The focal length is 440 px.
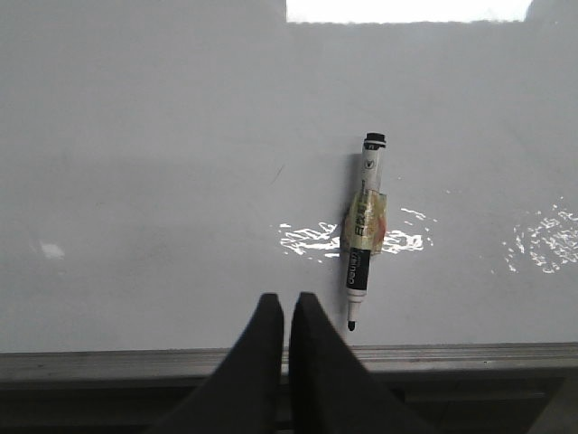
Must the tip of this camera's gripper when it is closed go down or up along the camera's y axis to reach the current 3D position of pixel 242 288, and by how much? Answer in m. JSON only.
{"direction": "down", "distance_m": 0.031}

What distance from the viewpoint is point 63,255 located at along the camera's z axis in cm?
30.7

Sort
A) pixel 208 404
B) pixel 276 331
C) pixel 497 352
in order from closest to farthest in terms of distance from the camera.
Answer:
pixel 208 404, pixel 276 331, pixel 497 352

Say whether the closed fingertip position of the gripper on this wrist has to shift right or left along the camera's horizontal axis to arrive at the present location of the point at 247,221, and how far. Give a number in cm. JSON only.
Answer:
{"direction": "left", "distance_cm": 3.0}

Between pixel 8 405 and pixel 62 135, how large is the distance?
19.2cm

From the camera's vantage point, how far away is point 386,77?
0.329 m

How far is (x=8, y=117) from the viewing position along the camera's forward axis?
1.005 feet

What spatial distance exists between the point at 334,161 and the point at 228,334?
145mm

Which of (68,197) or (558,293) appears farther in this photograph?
(558,293)

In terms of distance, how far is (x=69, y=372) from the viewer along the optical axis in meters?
0.302

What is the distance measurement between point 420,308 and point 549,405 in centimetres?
23.5

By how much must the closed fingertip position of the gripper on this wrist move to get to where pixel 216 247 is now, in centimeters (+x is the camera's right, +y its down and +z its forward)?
(-5.2, 0.1, 20.0)

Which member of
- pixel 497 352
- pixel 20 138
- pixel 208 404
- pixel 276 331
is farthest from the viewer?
pixel 497 352

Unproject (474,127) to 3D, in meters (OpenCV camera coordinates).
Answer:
(0.138, -0.053, 0.334)

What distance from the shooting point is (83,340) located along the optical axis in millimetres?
308

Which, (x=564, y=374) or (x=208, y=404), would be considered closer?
(x=208, y=404)

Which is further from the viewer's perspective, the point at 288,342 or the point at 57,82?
the point at 57,82

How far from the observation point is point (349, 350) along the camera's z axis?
3.40 inches

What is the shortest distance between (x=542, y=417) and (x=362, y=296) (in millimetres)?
305

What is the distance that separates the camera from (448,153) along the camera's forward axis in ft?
1.091

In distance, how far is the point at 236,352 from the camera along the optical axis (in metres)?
0.084

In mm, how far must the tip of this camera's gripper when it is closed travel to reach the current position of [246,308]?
209

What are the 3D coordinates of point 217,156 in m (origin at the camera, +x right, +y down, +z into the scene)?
(-0.052, -0.030, 0.318)

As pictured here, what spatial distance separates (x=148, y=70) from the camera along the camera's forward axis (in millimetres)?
315

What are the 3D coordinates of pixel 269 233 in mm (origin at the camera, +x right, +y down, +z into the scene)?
(-14, 25, 320)

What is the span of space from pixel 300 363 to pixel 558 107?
13.17 inches

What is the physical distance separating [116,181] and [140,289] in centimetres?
7.7
